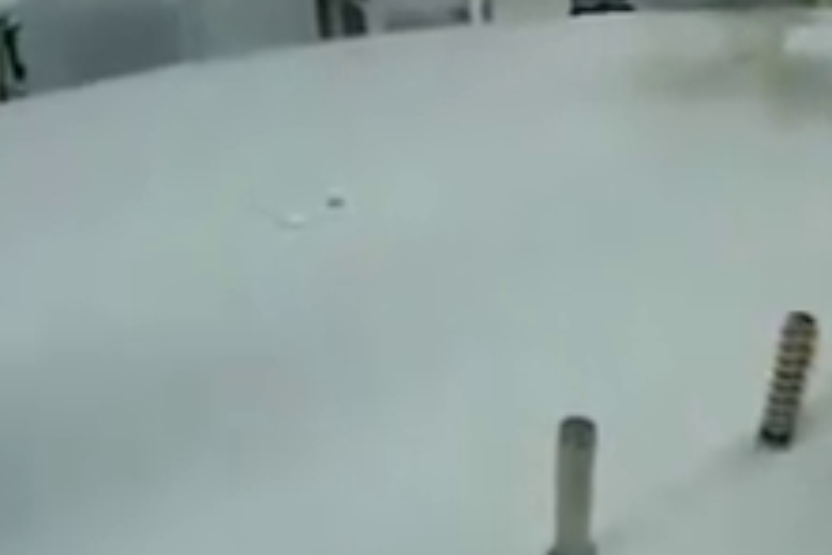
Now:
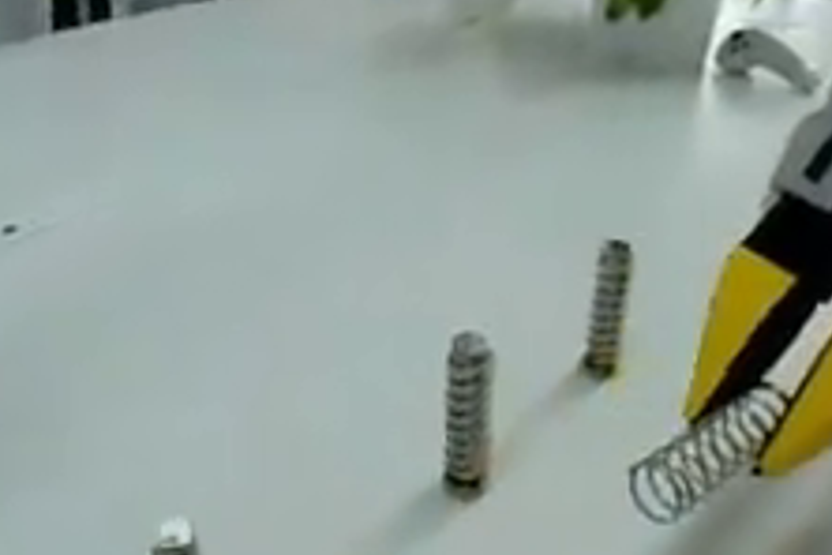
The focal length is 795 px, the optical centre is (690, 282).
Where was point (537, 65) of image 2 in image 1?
[805, 101]
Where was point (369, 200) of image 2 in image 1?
[670, 211]
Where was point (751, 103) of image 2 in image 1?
out of view
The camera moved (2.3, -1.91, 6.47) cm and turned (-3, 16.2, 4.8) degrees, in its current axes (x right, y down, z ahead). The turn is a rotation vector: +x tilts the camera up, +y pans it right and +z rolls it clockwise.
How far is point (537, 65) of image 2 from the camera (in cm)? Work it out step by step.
Match in image 1: (805, 101)
Lens distortion: too large to triangulate
Depth ≈ 78.4 cm
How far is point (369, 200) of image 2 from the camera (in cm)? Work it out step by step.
Match in image 1: (670, 211)
Lens distortion: too large to triangulate
Depth ≈ 43.9 cm
